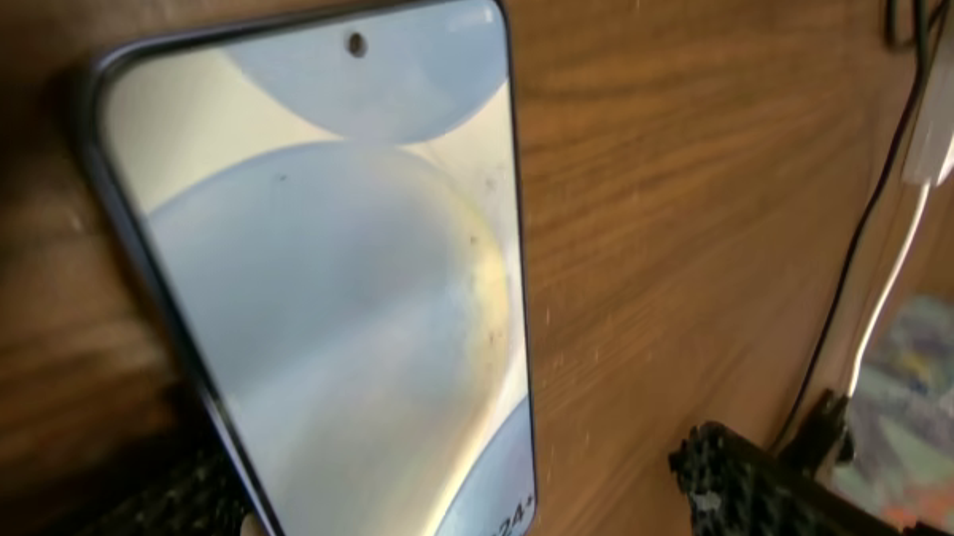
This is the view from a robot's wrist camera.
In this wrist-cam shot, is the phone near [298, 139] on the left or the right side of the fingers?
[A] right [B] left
[B] left
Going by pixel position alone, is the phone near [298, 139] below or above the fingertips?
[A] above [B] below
[A] above
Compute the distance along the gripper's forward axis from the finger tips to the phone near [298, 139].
6 mm
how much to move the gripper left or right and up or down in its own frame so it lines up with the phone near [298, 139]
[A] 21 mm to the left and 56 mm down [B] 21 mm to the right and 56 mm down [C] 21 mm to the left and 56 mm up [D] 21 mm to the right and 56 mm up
[C] 21 mm to the left and 56 mm up
